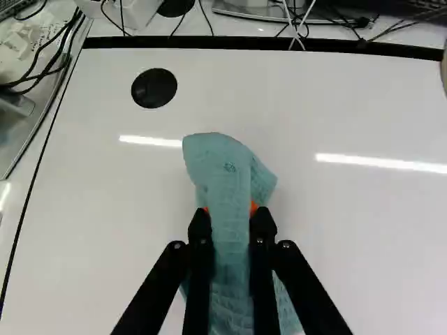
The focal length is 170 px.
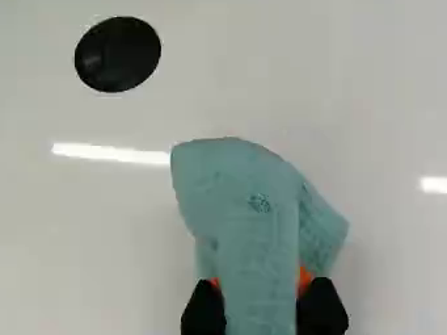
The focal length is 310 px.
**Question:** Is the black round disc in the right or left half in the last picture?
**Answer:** left

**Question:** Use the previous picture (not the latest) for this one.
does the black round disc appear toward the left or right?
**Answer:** left

